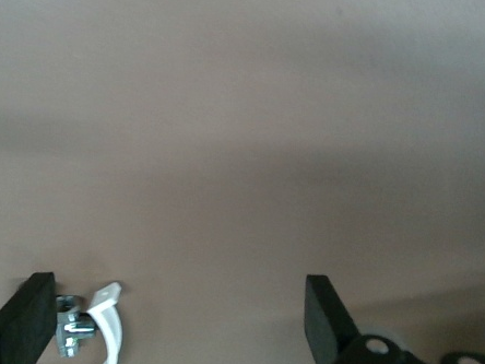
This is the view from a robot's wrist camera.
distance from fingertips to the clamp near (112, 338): 26.6 cm
